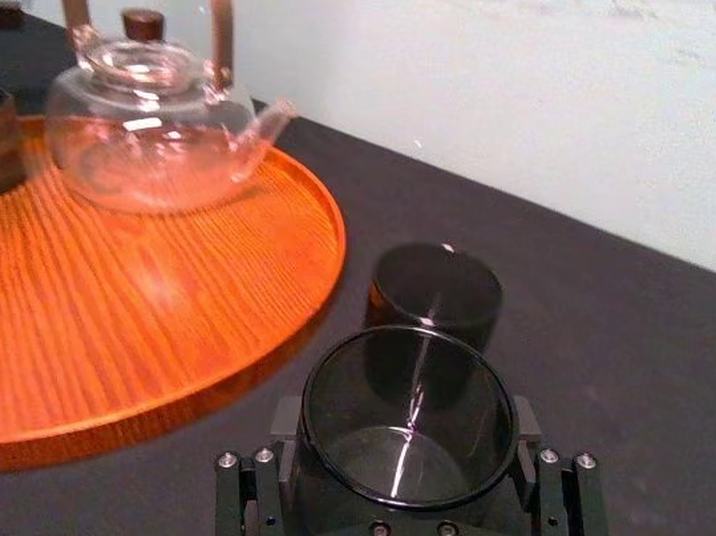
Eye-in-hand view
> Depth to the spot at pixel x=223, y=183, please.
36.7 centimetres
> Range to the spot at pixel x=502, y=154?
46.9 centimetres
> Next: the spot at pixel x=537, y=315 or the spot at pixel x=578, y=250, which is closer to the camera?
the spot at pixel x=537, y=315
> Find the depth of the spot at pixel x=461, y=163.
49.5 centimetres
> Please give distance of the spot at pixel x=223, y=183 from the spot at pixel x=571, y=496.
29.6 centimetres
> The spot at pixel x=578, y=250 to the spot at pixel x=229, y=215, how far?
26.7 centimetres
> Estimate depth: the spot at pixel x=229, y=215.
37.8 centimetres
